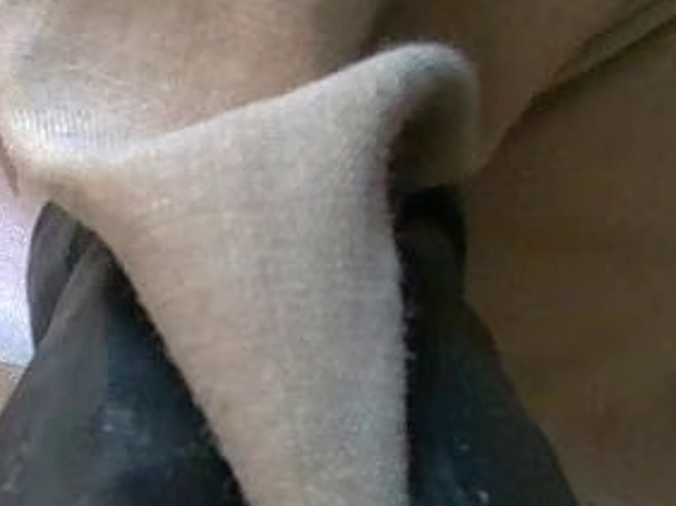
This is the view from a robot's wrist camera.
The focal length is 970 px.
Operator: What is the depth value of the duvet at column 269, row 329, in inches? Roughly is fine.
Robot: 2 inches.
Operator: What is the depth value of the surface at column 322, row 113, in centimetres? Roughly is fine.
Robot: 6 centimetres.
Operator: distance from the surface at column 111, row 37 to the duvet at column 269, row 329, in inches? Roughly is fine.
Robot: 1 inch.
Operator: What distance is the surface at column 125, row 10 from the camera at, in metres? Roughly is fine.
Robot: 0.07 metres.
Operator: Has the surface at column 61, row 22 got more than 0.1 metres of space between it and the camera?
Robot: No.
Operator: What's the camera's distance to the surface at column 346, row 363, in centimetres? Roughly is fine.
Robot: 5 centimetres.
